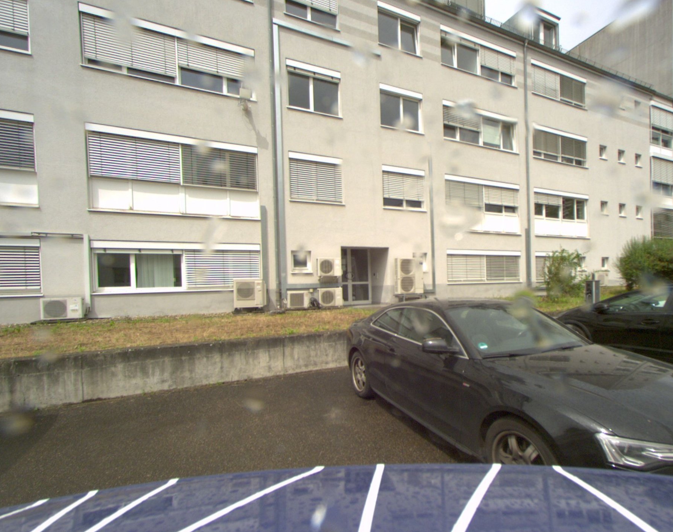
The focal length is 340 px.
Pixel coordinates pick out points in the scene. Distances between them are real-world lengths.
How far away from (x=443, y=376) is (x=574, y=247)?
57.5 feet

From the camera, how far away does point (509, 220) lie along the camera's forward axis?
1502cm

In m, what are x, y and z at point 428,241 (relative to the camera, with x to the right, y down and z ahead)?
(3.74, -0.99, 13.36)

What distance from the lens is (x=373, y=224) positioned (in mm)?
12650

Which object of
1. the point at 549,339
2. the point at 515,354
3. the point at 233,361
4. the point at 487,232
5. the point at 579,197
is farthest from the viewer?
the point at 579,197

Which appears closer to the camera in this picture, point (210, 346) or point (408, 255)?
point (210, 346)

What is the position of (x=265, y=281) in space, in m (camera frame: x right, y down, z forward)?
(-2.13, 0.51, 11.24)

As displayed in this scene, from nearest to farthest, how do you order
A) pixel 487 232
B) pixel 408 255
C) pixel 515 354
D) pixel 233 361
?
pixel 515 354
pixel 233 361
pixel 408 255
pixel 487 232

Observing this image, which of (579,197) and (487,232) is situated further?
(579,197)

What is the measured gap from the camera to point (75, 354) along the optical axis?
5.90 metres

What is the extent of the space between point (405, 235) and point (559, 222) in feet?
30.2

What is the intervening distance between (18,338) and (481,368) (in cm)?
935

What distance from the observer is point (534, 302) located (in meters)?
12.2

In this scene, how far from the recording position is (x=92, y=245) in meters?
10.0

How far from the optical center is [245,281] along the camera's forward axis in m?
11.2

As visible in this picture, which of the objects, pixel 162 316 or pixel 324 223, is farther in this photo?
pixel 324 223

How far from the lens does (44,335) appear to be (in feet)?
28.2

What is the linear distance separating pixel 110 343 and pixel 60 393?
2.15 meters

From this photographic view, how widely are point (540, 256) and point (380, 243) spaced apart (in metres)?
8.48

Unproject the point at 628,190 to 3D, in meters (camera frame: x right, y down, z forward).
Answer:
(16.66, -4.36, 17.90)

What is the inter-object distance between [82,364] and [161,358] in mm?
975

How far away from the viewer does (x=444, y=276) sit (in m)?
13.5

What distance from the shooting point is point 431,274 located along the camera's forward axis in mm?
13290
